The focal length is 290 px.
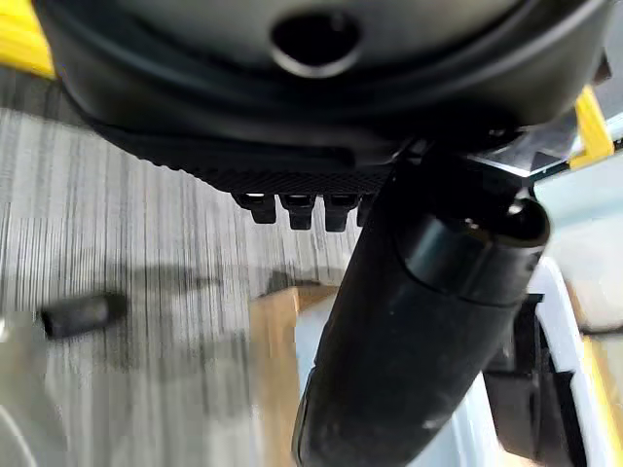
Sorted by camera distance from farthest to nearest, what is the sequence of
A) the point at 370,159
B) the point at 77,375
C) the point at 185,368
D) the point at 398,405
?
the point at 185,368 → the point at 77,375 → the point at 398,405 → the point at 370,159

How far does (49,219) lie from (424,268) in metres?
0.659

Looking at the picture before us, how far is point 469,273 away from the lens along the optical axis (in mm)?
67

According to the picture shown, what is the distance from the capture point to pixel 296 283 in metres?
0.743

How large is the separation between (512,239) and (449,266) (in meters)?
0.014

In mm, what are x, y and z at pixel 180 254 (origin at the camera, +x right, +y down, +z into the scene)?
(-294, 19, 600)

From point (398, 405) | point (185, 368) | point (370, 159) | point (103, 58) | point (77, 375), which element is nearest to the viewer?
point (103, 58)

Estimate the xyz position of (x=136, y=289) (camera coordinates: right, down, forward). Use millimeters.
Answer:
(-348, 82, 545)

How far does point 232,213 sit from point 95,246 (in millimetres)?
261

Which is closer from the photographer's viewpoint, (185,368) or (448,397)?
(448,397)

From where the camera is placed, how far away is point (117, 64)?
4.6cm

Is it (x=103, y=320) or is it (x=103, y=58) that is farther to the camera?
(x=103, y=320)

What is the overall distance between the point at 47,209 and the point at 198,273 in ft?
0.877

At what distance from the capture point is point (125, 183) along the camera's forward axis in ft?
1.900

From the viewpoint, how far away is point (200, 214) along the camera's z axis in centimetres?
64.3

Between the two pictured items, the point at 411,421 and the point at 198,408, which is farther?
the point at 198,408

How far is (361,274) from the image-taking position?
8.3cm

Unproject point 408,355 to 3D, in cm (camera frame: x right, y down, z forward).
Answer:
(2.3, 3.0, 8.0)

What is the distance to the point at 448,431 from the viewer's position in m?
0.268

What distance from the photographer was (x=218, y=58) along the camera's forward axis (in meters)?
0.046

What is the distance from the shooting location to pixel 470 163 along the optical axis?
0.070 meters

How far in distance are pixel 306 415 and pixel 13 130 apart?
71.1 cm

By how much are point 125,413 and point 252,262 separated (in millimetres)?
350
